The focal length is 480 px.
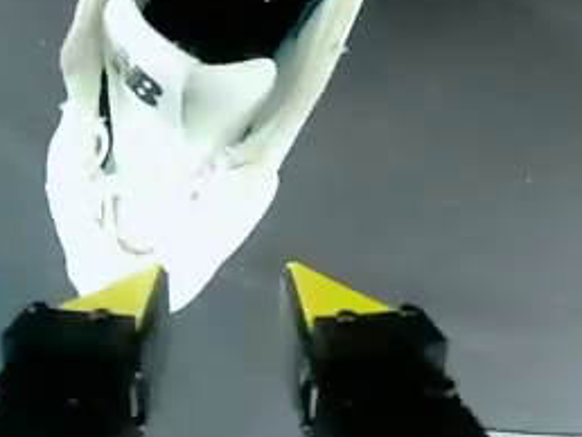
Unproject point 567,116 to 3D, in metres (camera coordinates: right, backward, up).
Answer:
(0.146, -0.215, 0.043)

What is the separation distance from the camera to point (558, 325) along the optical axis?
292mm

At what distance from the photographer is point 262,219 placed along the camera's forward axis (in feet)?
0.863

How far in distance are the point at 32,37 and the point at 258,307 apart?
212 mm

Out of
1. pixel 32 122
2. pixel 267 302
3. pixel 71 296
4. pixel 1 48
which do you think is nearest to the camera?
pixel 1 48

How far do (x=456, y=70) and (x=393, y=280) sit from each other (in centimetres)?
12.6

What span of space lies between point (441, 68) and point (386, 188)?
68mm

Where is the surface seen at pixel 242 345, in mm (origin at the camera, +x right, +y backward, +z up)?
(-31, -323, -90)

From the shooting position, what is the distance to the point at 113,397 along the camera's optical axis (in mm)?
66

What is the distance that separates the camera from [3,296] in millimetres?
342

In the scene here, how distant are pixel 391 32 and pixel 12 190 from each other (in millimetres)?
254

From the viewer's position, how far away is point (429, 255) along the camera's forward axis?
26.7 cm

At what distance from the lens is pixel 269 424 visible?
37.7cm

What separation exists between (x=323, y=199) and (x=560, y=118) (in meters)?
0.134

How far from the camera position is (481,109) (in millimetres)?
218

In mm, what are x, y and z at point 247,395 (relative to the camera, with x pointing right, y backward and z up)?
(-29, -356, -141)

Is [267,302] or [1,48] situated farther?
[267,302]

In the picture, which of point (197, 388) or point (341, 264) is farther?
point (197, 388)

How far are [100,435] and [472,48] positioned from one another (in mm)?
211

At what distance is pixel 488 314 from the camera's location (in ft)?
0.946

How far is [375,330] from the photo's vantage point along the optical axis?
0.096m

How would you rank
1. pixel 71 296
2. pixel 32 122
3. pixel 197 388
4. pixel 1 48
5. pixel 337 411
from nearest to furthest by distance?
pixel 337 411 → pixel 1 48 → pixel 32 122 → pixel 71 296 → pixel 197 388
